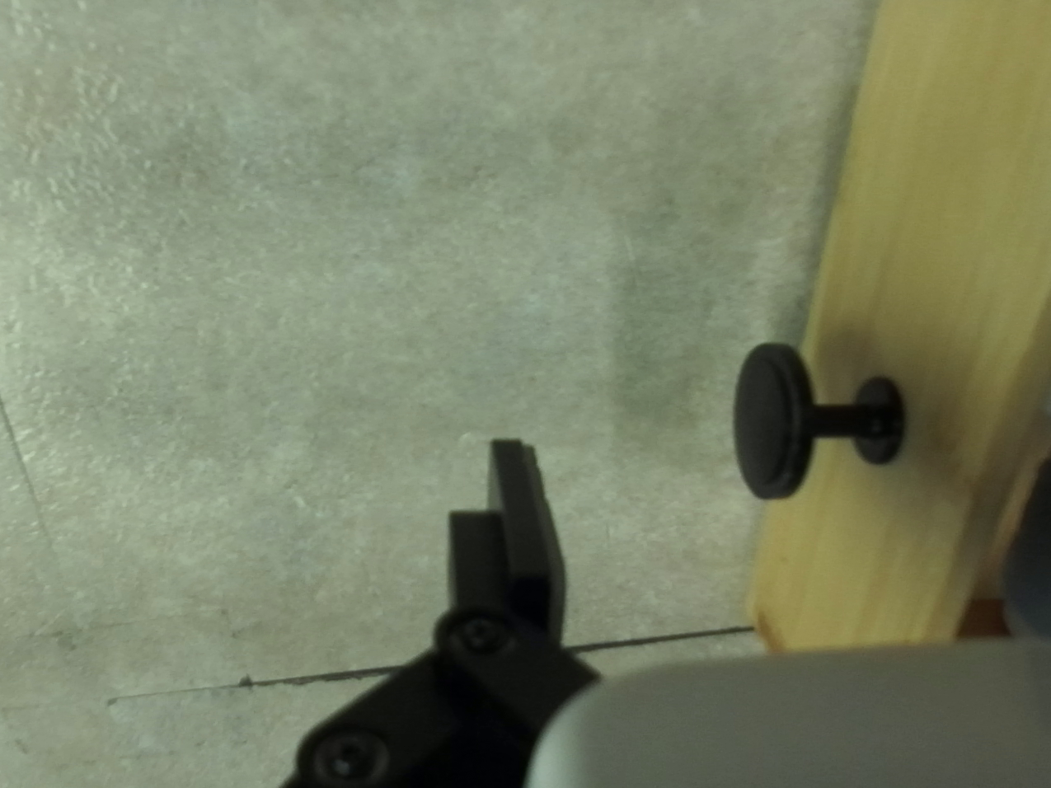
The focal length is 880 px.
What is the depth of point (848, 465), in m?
0.178
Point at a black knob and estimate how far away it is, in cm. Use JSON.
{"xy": [783, 421], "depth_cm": 16.4}
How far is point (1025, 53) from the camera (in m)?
0.127
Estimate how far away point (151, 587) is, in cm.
23.1
